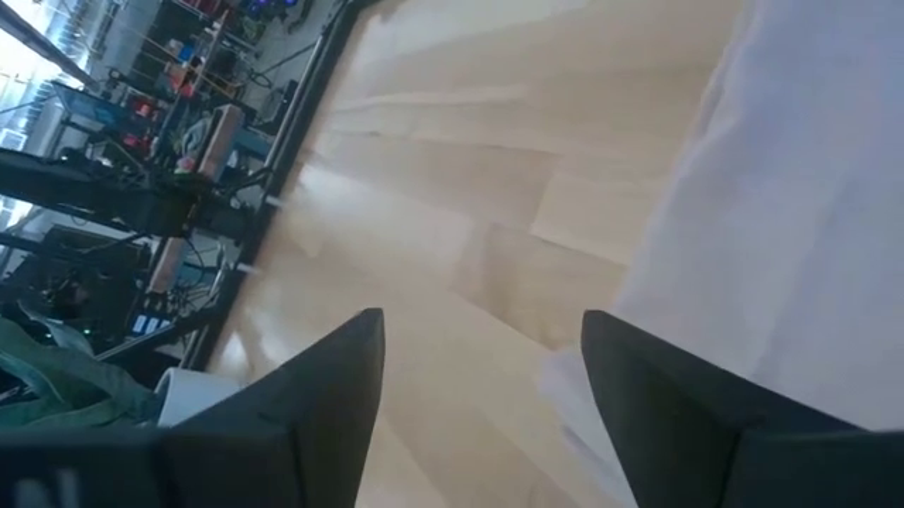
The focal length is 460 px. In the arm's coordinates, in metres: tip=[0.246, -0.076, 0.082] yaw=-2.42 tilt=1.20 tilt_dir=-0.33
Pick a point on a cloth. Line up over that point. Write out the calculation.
Cloth: at (764, 284)
Spot straight below the gripper: (684, 394)
Gap right in the image ≈ 0.037 m
Gap up in the image ≈ 0.025 m
Image right, in the arm's axes = (cos(yaw), sin(yaw)) = (cos(-2.42), sin(-2.42)) = (-0.751, -0.661)
Image up, in the arm's axes = (-sin(yaw), cos(yaw)) = (0.661, -0.751)
Move = gap right · image right + gap up · image up = 0.037 · (-0.751, -0.661) + 0.025 · (0.661, -0.751) = (-0.011, -0.043) m
Target = tip + move = (0.246, -0.076) + (-0.011, -0.043) = (0.235, -0.119) m
Distance to move = √((-0.011)² + (-0.043)²) = 0.044 m
Already lined up (within 0.02 m)? 0.044 ≥ 0.02, so no
